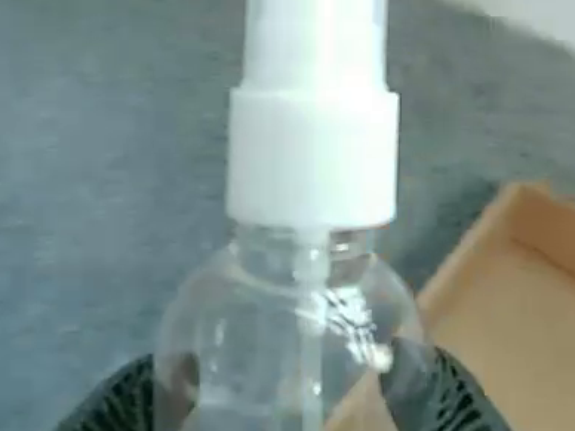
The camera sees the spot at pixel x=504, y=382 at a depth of 10.7in.
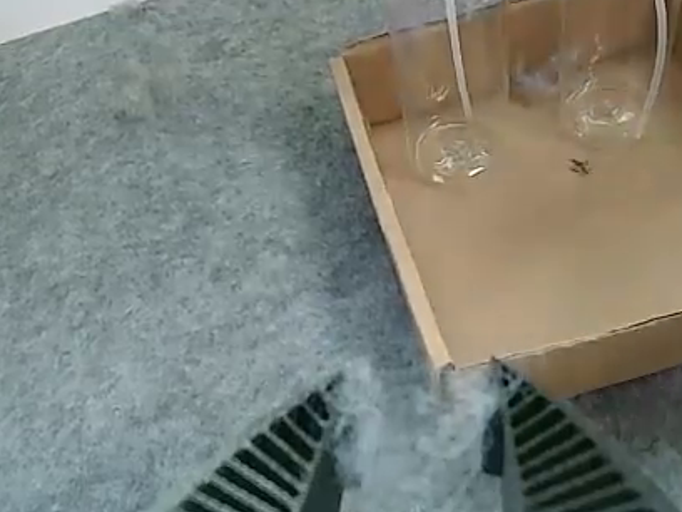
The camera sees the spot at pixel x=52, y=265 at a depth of 12.5in.
